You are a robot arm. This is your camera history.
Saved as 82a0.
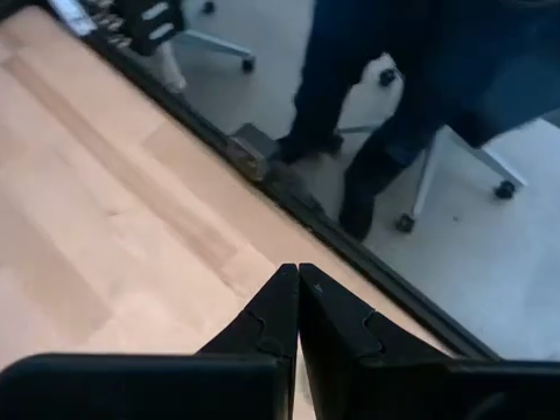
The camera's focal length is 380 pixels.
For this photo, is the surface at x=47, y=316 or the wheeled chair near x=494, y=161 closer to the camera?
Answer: surface at x=47, y=316
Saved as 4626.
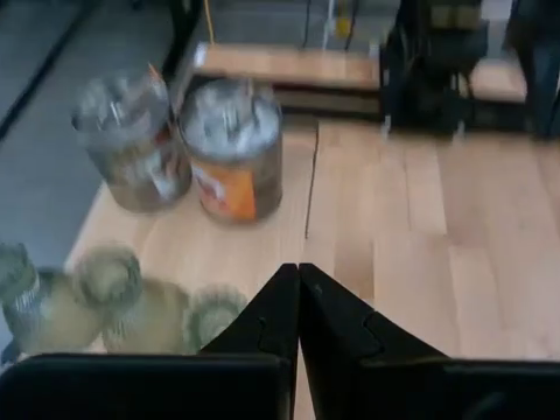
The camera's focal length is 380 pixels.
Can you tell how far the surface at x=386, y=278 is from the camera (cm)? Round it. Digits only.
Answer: 46
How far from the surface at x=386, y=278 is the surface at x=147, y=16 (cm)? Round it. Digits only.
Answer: 246
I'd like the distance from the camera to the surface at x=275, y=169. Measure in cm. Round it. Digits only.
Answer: 30
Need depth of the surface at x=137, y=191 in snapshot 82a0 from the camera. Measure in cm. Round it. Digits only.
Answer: 41
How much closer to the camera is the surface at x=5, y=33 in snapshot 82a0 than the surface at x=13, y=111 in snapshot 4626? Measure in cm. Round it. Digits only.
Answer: 132
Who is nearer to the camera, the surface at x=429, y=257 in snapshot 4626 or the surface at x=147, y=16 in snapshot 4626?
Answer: surface at x=429, y=257 in snapshot 4626
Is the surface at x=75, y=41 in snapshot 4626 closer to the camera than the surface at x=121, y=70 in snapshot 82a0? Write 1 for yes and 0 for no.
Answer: 0
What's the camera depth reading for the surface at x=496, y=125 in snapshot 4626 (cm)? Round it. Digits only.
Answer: 59
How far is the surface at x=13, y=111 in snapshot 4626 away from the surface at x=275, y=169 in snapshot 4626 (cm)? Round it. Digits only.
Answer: 209
